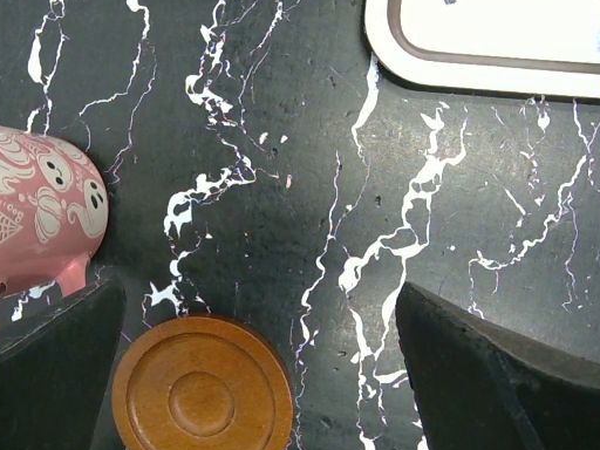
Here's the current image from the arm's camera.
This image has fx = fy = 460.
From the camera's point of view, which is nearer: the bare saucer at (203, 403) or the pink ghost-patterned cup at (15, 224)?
The pink ghost-patterned cup.
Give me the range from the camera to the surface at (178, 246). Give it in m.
0.27 m.
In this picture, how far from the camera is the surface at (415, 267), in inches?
10 in.
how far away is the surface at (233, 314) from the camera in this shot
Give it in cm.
27 cm.
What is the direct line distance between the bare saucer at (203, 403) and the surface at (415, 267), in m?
0.15 m.
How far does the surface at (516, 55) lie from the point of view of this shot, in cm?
25 cm.
